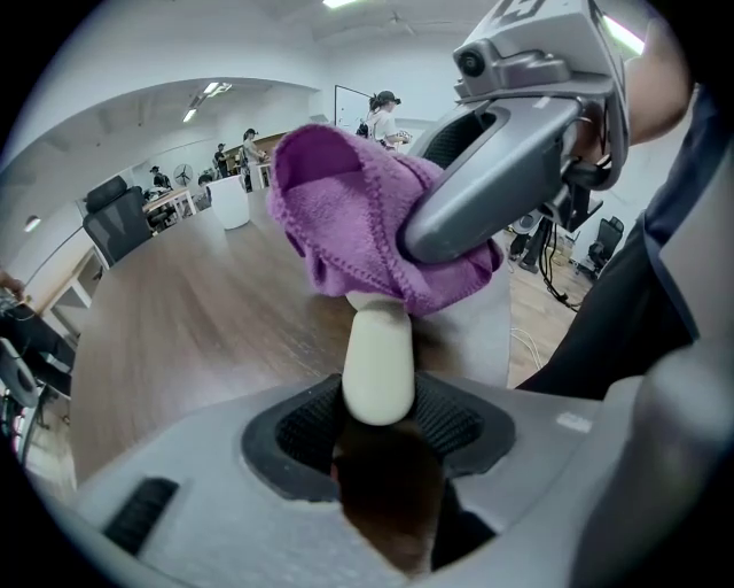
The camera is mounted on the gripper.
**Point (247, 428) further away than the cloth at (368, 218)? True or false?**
false

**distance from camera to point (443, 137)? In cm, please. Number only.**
9.8

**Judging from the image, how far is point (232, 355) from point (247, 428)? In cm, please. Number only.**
11.1

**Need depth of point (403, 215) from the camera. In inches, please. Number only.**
3.2

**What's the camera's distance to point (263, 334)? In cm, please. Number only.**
12.7

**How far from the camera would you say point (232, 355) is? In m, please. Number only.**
0.110

